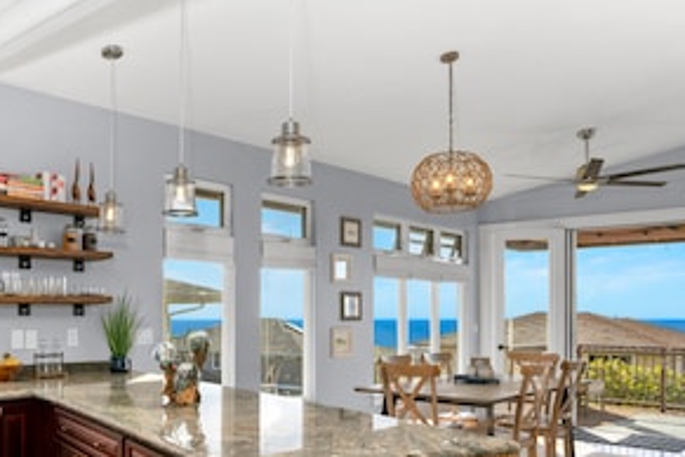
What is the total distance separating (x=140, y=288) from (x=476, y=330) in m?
5.35

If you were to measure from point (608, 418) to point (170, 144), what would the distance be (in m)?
6.87

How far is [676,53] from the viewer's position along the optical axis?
541cm

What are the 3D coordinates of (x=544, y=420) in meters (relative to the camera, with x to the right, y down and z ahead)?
(1.53, 1.52, 5.49)

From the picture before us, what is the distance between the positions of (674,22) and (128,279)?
12.5 feet

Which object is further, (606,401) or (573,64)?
(606,401)

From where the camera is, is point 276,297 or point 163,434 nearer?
point 163,434

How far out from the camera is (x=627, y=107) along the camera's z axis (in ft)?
21.4

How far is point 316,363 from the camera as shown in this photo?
649cm

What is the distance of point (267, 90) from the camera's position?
4.84 m

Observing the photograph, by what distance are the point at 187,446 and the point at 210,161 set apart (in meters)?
3.86

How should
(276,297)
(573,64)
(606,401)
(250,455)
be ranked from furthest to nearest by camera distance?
1. (606,401)
2. (276,297)
3. (573,64)
4. (250,455)

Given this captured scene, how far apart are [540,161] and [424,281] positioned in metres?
1.75

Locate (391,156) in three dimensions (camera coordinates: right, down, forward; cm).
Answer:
(41, -65, 688)

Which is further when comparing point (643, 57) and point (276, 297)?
point (276, 297)

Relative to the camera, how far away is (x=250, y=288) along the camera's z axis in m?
5.78

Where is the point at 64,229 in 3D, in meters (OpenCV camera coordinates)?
(-1.78, 0.00, 4.13)

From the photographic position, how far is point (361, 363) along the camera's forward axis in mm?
7063

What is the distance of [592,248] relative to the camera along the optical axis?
11.8 meters

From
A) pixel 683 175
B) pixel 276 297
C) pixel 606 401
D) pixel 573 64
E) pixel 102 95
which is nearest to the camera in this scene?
pixel 102 95

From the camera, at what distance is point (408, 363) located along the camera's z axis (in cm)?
471

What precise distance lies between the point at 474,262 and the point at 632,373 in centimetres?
328

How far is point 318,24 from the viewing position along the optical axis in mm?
4064
